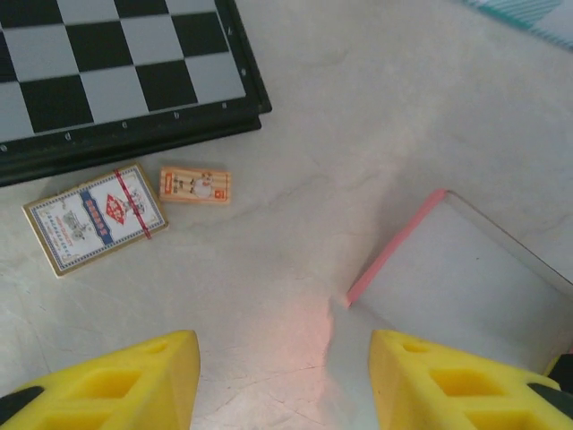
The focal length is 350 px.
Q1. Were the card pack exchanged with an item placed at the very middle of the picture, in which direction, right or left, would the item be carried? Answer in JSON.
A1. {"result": "left"}

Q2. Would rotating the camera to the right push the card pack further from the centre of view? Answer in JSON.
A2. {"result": "yes"}

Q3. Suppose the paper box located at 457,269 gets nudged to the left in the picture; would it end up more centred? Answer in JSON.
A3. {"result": "yes"}

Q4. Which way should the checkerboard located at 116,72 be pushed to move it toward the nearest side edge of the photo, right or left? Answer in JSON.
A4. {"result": "left"}

